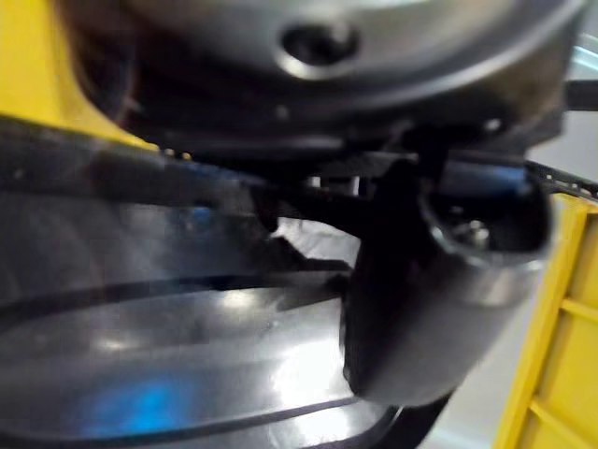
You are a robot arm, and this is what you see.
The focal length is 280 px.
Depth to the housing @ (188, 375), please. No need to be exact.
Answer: approx. 87 millimeters
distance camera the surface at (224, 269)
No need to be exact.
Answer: approx. 76 millimeters
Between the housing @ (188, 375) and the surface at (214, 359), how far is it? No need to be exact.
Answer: approx. 9 millimeters
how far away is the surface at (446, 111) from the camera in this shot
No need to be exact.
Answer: approx. 54 millimeters
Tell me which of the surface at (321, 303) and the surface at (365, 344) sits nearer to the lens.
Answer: the surface at (365, 344)
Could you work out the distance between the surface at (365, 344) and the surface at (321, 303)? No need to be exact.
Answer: approx. 23 millimeters
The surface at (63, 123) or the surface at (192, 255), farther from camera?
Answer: the surface at (63, 123)
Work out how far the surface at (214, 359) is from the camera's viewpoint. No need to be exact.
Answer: approx. 91 millimeters
